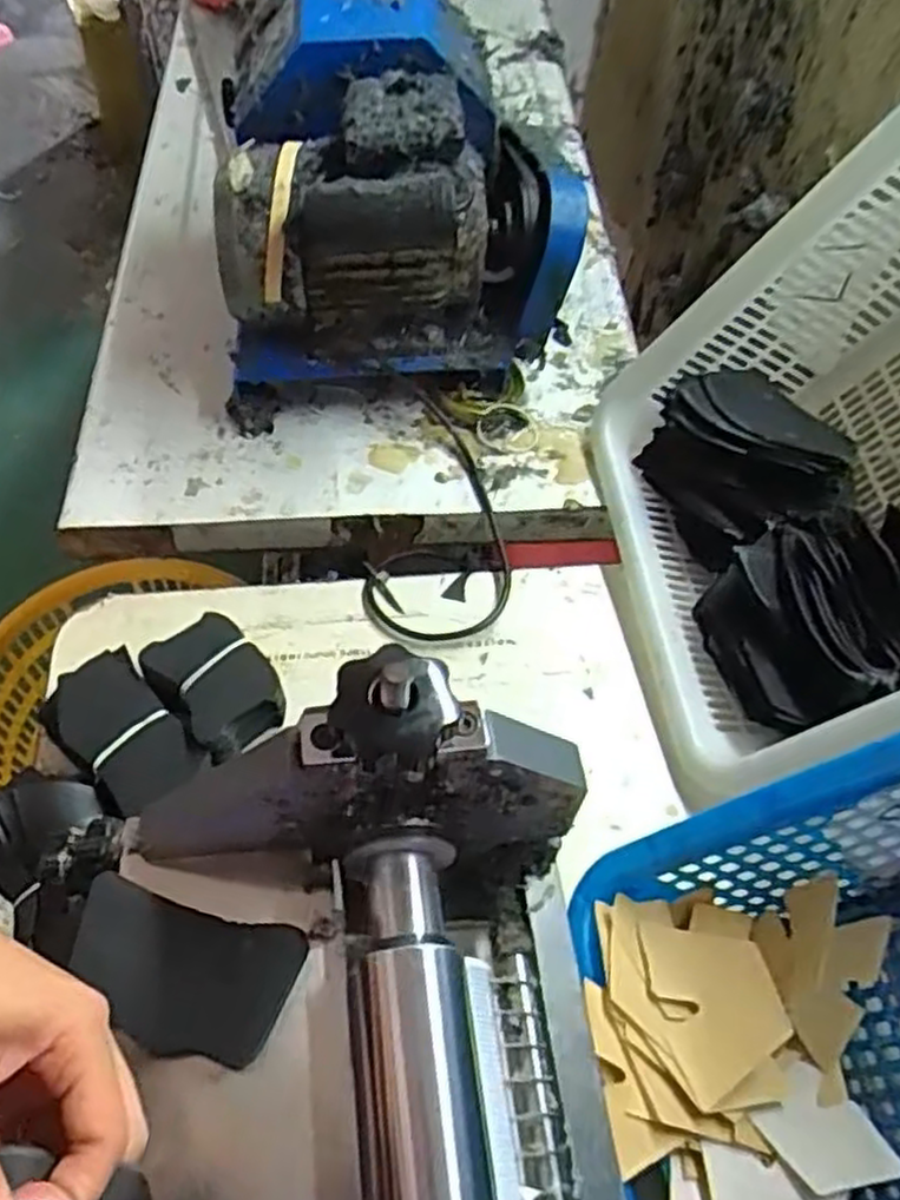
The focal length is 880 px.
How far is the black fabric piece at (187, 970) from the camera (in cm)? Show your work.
Edge pixels: (73, 944), (284, 1006)
Real span ≈ 9.0 cm
Span in pixels = √((284 − 73)² + (1006 − 944)²) = 220 px
Distance = focal length × real span / span in pixels = 880 × 9.0 / 220 = 36.0 cm
